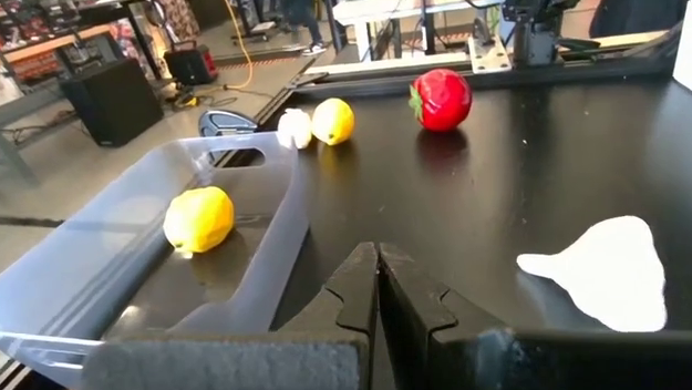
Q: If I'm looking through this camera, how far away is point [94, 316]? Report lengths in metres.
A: approx. 0.254 metres
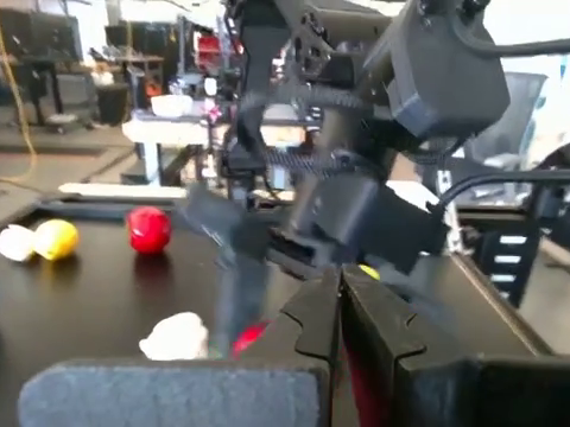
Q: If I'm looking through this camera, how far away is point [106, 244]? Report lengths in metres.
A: approx. 0.599 metres
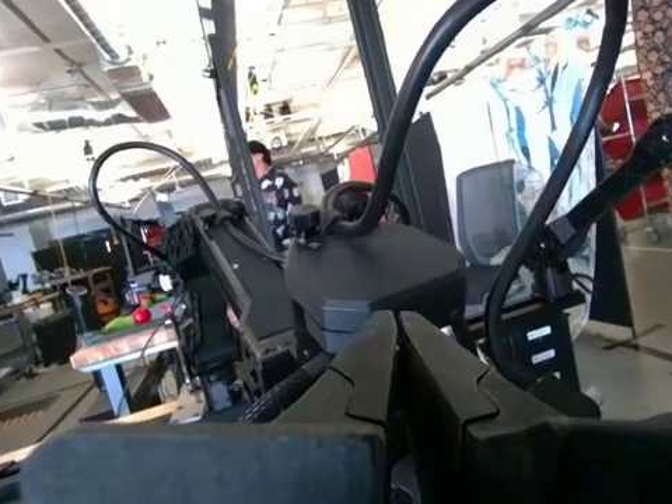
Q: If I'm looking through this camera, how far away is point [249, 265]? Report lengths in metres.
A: approx. 0.333 metres
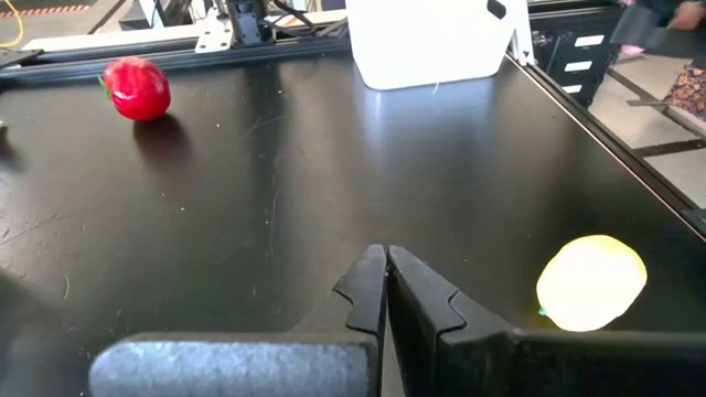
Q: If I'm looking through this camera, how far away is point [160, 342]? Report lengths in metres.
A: approx. 0.034 metres
